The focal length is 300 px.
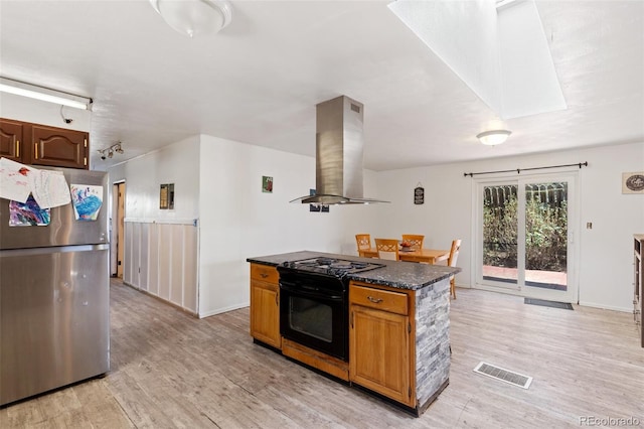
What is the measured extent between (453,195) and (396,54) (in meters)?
4.52

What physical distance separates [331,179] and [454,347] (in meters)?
2.12

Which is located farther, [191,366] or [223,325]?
[223,325]

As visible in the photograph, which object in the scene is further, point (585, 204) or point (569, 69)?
point (585, 204)

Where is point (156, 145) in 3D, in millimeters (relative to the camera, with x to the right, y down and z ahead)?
(-2515, -1047, 4629)

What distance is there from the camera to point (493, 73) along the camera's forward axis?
2963mm

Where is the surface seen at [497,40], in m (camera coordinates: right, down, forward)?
(1.72, -1.70, 2.99)

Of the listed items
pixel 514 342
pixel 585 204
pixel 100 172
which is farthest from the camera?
pixel 585 204

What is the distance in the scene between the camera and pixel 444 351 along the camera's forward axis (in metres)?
2.38

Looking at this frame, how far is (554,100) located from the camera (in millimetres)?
2967

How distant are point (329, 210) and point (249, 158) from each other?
6.49ft

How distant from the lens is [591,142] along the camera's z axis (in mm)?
4285

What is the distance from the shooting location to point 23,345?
87.5 inches

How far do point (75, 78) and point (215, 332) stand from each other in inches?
109

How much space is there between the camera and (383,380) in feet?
7.05

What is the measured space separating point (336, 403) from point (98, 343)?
203cm

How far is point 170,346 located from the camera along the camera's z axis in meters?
3.14

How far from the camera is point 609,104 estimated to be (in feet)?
9.56

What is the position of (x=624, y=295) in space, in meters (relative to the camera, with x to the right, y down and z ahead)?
(4.33, 1.16, 4.37)

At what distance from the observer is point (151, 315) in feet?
13.3

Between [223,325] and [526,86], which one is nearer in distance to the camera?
[526,86]

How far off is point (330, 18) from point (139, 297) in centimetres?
503

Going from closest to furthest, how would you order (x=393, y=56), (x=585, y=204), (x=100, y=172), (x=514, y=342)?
(x=393, y=56) → (x=100, y=172) → (x=514, y=342) → (x=585, y=204)
